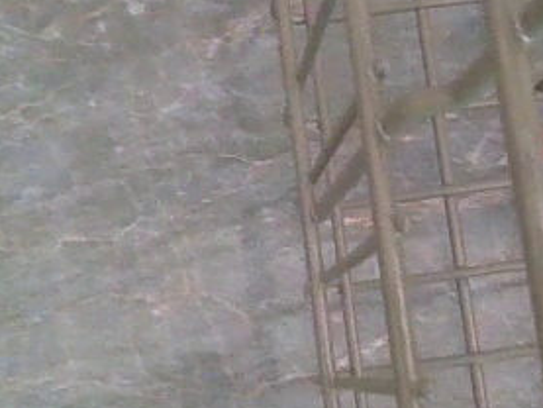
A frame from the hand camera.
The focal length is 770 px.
[request] Estimate the true distance between point column 298, row 212 and point column 394, row 153. Report lengths in centimetres. Digits only.
[reply] 4.6
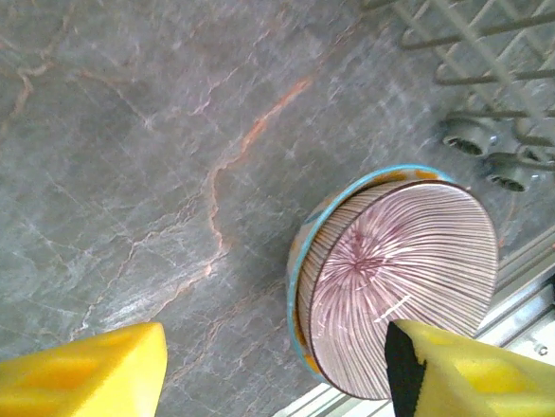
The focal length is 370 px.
[request] Estimate the true distance between point column 216, row 231 and point column 346, row 339. Report lengths in centimetres. Digits only.
[reply] 9.4
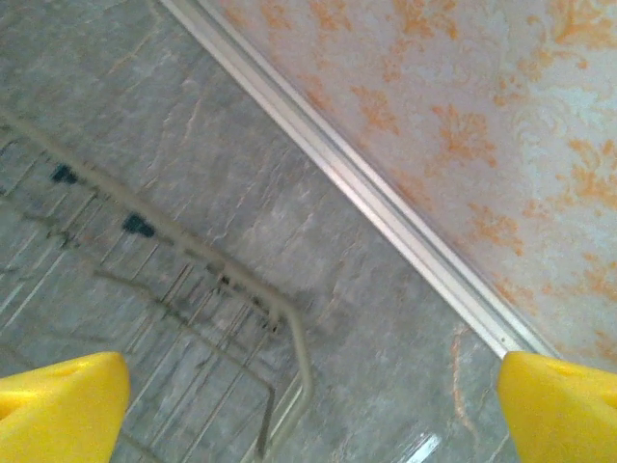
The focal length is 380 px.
[request] Estimate the true distance between point column 195, row 388 and point column 160, row 411. Report lengths in centimetres. Digits only.
[reply] 3.3
